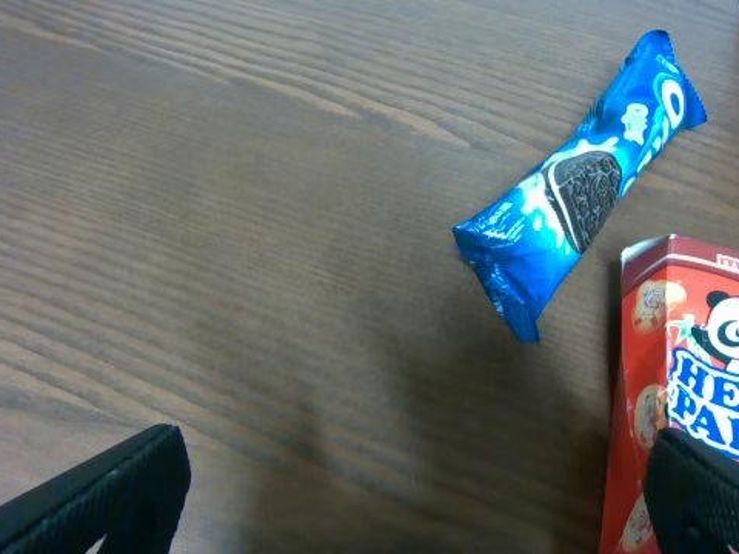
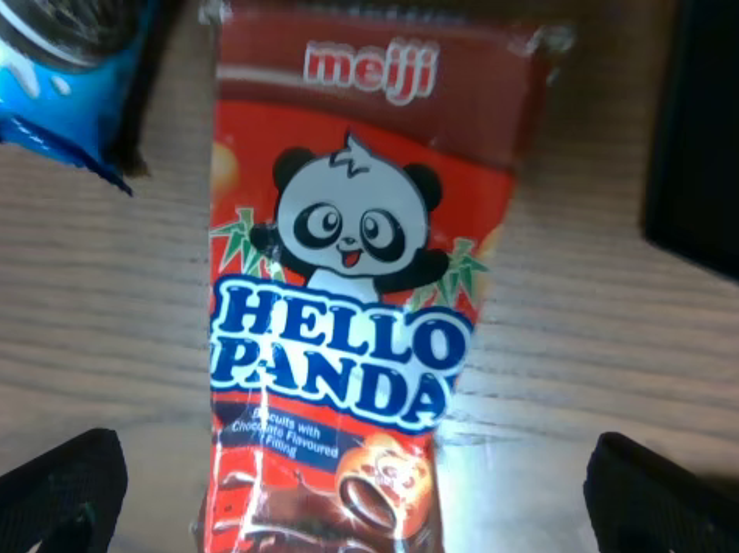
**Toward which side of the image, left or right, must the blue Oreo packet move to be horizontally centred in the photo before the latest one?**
Left

